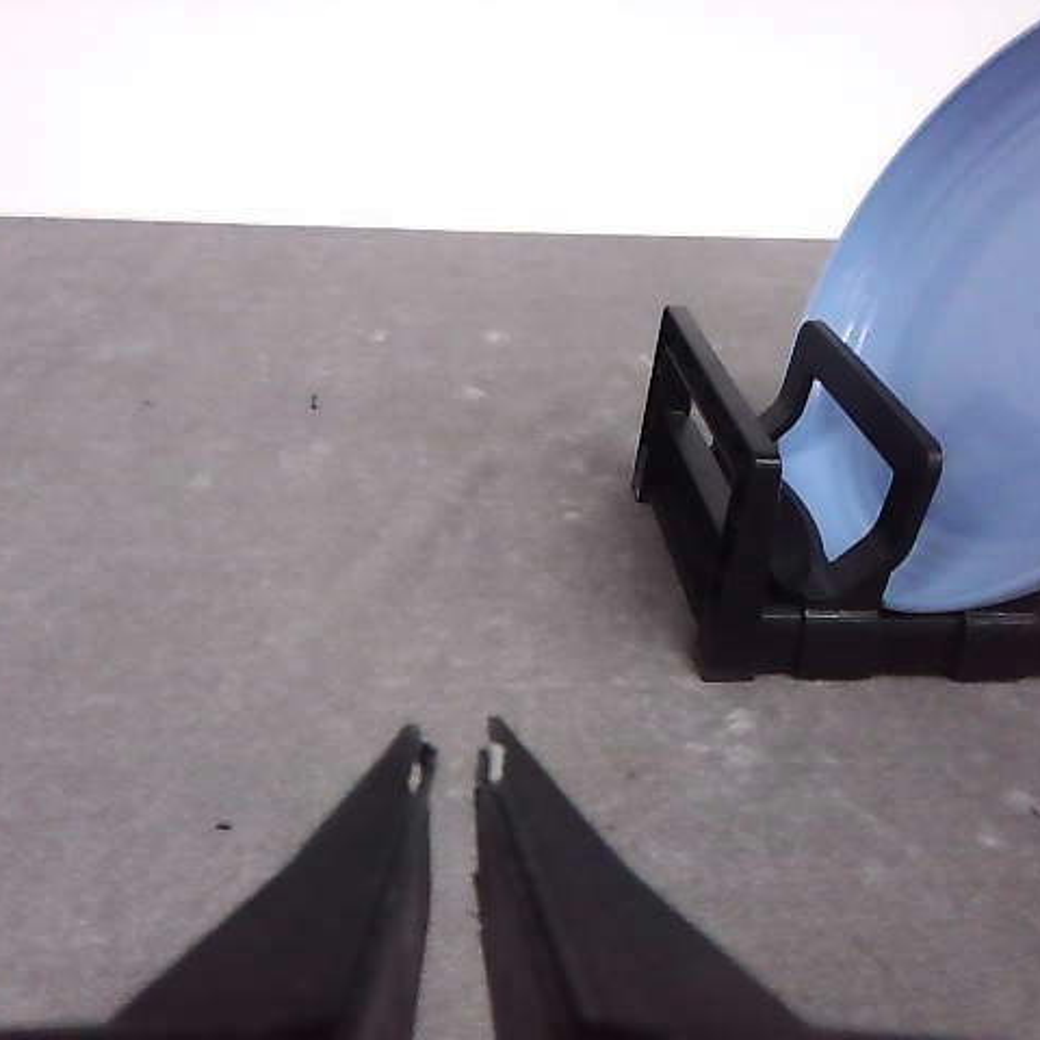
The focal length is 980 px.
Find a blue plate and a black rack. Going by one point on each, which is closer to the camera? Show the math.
Blue plate: pixel (973, 269), depth: about 35.5 cm
Black rack: pixel (781, 607), depth: about 30.9 cm
Compare the depths: 30.9 < 35.5
Answer: black rack
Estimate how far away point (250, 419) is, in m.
0.447
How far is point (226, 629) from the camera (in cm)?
32.1
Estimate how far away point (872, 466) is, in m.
0.353
